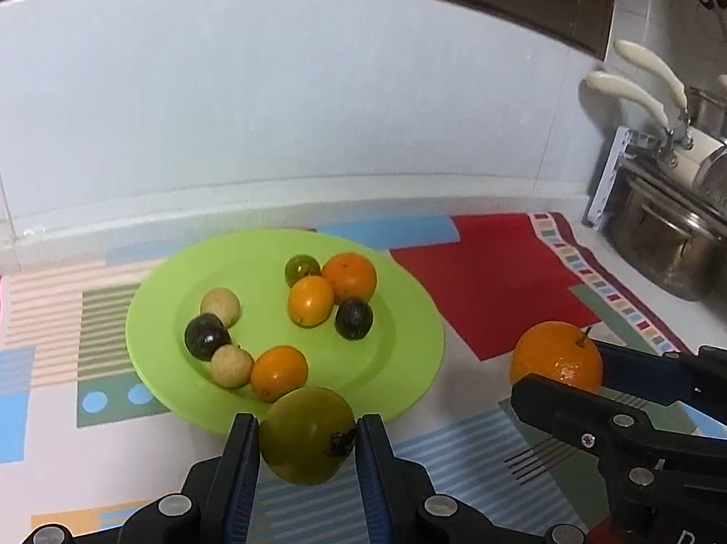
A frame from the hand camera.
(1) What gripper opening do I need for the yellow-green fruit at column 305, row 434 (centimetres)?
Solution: about 2.4 centimetres
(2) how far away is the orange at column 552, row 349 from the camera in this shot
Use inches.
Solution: about 5.6 inches
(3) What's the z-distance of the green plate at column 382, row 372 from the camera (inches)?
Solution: about 10.5 inches
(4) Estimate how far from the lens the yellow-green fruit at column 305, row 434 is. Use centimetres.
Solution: about 10.5 centimetres
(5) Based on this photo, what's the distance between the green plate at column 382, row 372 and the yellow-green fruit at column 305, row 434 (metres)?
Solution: about 0.167 metres
